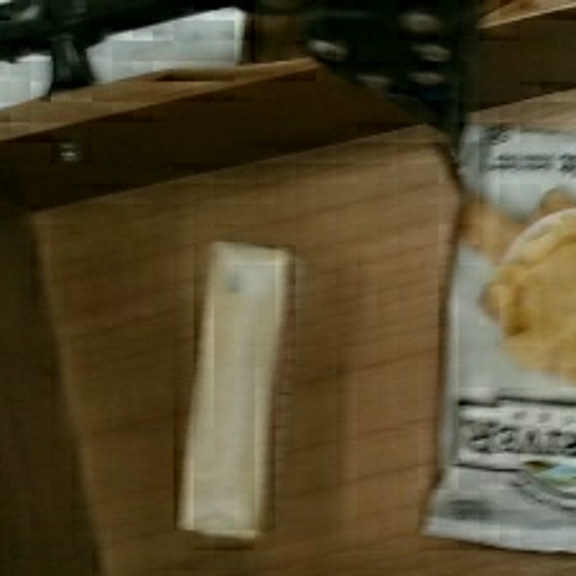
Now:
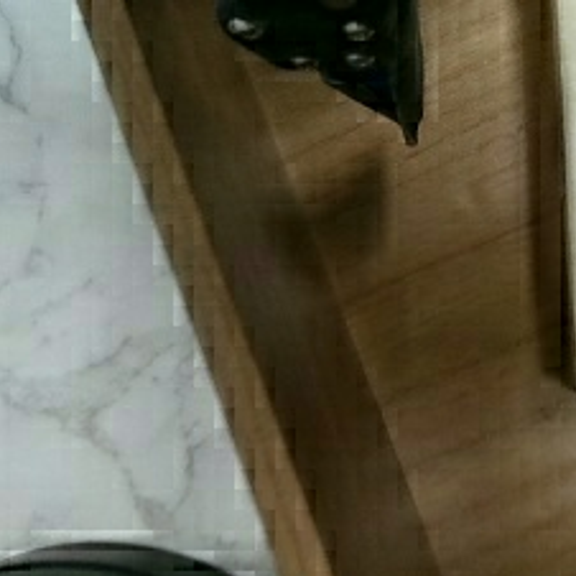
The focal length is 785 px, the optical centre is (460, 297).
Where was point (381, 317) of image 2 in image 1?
[103, 450]
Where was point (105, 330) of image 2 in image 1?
out of view
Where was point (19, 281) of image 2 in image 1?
out of view
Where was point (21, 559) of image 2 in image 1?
out of view
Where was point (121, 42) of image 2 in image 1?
out of view
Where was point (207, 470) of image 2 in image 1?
out of view
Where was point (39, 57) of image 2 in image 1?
out of view
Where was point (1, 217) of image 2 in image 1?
out of view
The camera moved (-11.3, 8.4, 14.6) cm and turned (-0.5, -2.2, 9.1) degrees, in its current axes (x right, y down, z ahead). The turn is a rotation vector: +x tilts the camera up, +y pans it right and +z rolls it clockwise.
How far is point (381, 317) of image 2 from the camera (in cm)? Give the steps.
Same point in image 1: (103, 450)
Lens distortion: small
Without the rotation = (103, 450) rotated by (0.5, 2.2, -9.1) degrees = (167, 492)
Parallax in x = 167 − 381 = -214 px
Pixels from centre = 167 − 460 = -293 px
Depth = (focal length × move right − pixels from centre × move ahead) ÷ parallax = (785 × (-11.3) − (-293) × 14.6) ÷ (-214) = (-8870.5 − (-4277.8)) ÷ (-214) = -4592.7 ÷ (-214) = 21.5 cm
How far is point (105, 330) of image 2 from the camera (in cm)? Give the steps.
Same point in image 1: out of view, so can't triangulate
Depth ≈ 25.5 cm
